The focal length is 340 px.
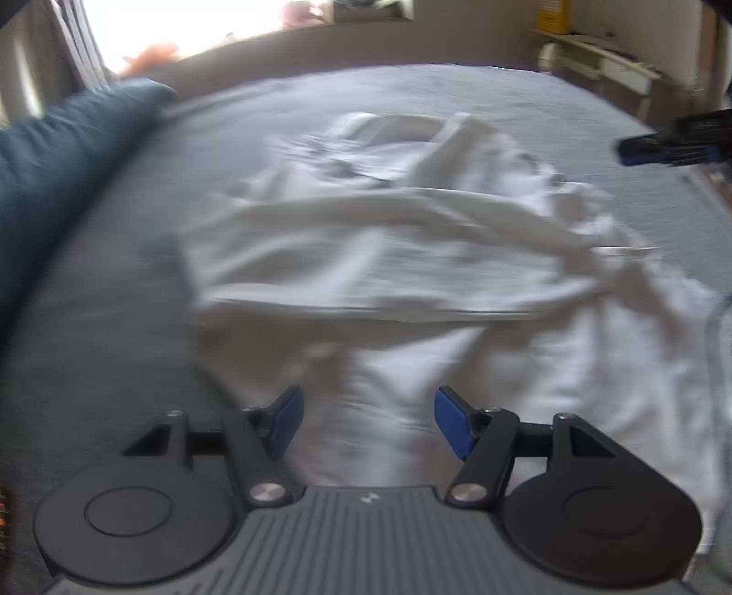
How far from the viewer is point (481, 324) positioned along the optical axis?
23.4 centimetres

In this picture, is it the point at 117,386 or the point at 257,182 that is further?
the point at 257,182

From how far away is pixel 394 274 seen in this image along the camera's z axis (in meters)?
0.258

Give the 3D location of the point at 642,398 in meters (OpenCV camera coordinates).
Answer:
(0.204, 0.065, 0.186)

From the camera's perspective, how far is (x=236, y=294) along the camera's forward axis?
0.830 ft

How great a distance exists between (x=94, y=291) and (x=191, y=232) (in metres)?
0.134

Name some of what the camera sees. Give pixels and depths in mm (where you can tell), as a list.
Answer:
- teal pillow (60,174)
- white garment (389,256): 269 mm
- cluttered shelf (594,55)
- grey bed (114,320): 257 mm

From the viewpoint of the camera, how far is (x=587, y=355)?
212 millimetres

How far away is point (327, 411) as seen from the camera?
201mm

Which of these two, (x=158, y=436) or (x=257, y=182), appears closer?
(x=158, y=436)

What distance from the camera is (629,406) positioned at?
18.5 centimetres

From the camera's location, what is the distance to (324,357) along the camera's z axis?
0.734ft

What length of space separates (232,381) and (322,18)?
1820 millimetres

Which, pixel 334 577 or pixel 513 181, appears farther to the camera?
pixel 513 181

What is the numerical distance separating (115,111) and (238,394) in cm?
69.9

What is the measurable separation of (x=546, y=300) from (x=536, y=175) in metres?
0.177

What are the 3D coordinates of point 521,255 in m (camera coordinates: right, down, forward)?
(0.132, -0.048, 0.268)

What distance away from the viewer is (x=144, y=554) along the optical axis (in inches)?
1.45
